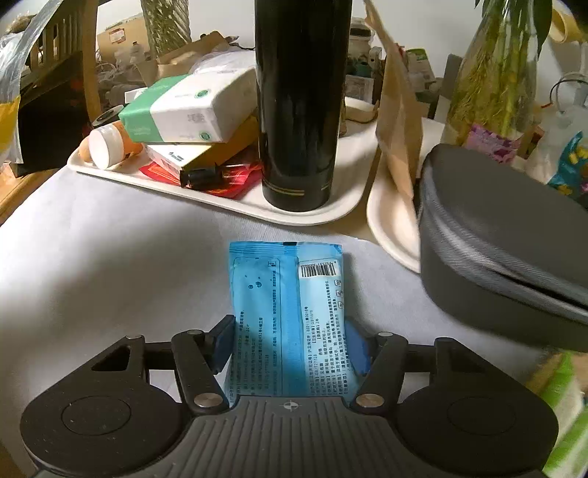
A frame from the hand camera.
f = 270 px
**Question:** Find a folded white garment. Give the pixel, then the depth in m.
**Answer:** No folded white garment in this image

